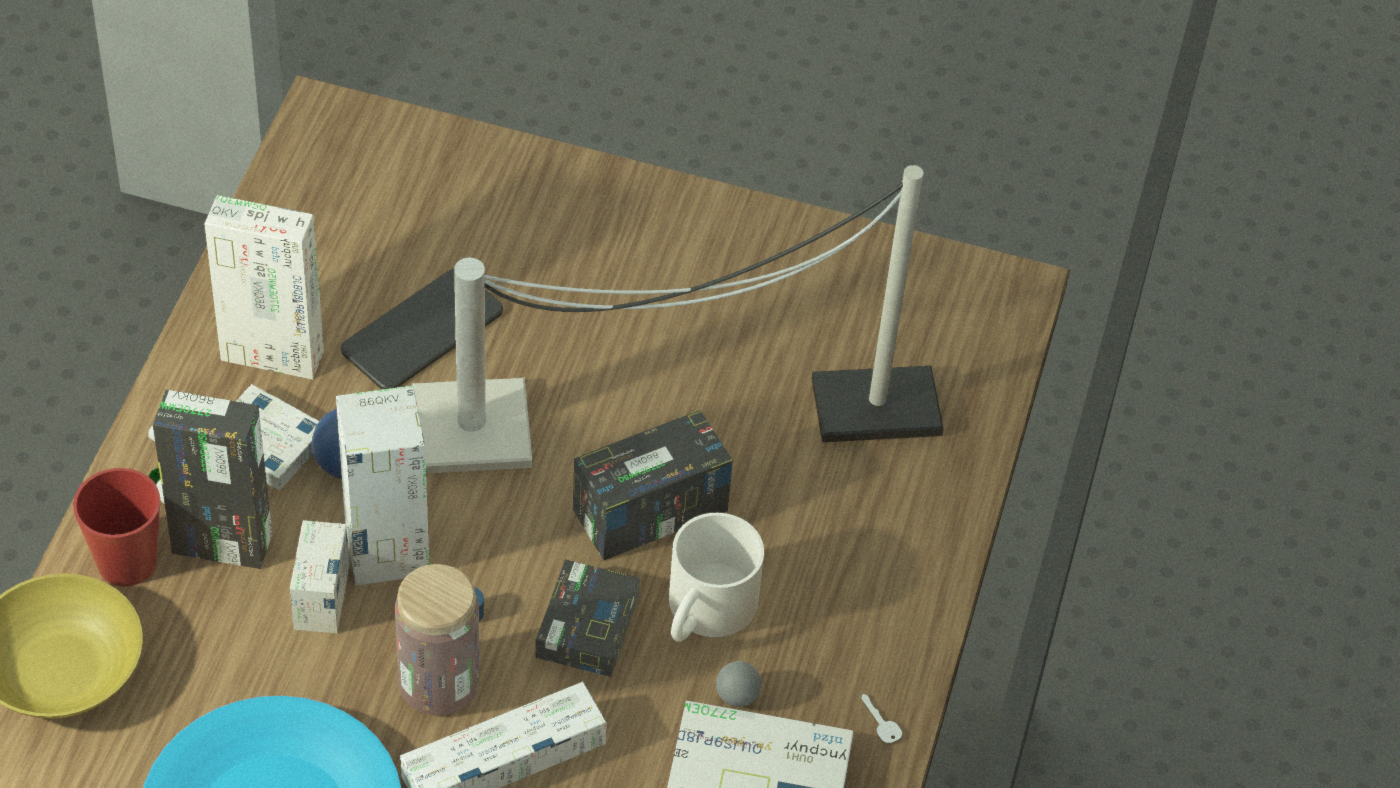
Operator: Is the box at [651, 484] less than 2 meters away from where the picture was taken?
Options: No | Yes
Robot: No
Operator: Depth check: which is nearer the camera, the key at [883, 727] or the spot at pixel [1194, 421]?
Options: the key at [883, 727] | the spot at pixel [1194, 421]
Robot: the key at [883, 727]
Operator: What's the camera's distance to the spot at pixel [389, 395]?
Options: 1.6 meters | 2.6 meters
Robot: 2.6 meters
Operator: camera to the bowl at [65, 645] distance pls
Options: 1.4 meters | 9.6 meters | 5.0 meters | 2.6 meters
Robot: 2.6 meters
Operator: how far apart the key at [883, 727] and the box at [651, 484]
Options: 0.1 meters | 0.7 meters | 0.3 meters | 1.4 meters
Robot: 0.3 meters
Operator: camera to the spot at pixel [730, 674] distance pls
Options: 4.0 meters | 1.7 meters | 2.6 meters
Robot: 2.6 meters
